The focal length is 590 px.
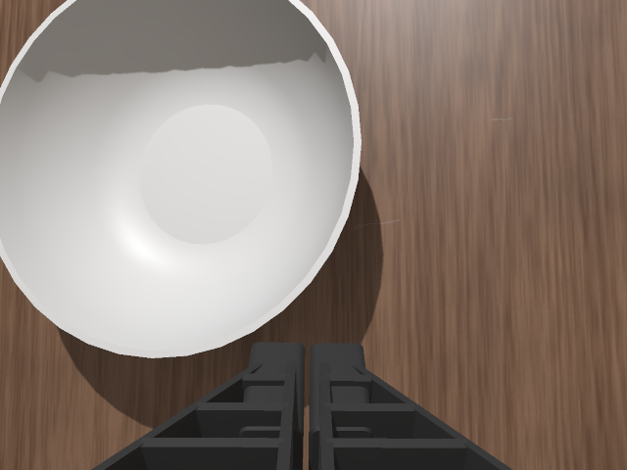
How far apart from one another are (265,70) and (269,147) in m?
0.036

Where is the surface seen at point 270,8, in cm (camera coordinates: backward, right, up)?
(-25.4, -1.8, 9.8)

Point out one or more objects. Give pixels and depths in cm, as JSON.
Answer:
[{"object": "bowl", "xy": [170, 167], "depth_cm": 29.5}]

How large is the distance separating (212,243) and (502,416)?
15.5 centimetres

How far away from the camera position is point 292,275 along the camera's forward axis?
24.6cm

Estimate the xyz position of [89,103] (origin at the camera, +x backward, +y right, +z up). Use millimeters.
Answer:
(-291, -110, 65)

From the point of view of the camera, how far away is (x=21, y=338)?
1.015ft

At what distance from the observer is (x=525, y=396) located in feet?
0.825

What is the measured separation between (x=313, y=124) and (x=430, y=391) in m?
0.131

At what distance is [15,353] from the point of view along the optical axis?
30.9cm

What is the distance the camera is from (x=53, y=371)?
0.995ft

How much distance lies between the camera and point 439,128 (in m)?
0.271

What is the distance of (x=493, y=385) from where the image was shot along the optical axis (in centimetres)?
25.5

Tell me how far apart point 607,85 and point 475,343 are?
0.423 feet

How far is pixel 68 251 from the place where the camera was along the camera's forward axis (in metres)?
0.278
